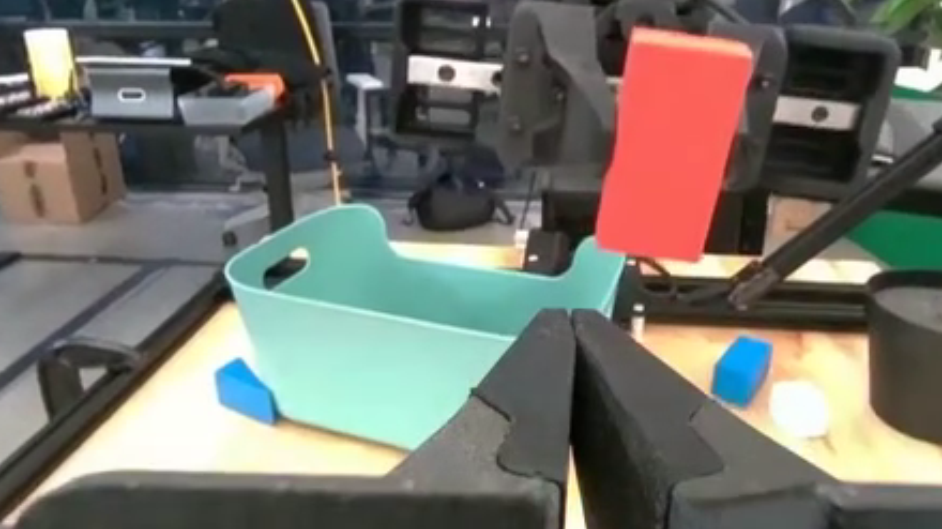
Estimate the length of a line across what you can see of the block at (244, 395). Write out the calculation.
True size ≈ 5.7 cm
Edges: (220, 367), (268, 423)
Size in the image = sqrt((268 - 220)^2 + (423 - 367)^2) = 74 px
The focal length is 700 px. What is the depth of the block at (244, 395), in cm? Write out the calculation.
Depth = focal length * true size / size in the image = 700 * 5.7 / 74 = 53.9 cm
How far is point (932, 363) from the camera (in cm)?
47.1
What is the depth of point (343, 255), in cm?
61.8
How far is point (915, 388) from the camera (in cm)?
48.8
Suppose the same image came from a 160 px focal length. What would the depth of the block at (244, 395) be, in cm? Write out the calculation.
Depth = focal length * true size / size in the image = 160 * 5.7 / 74 = 12.3 cm
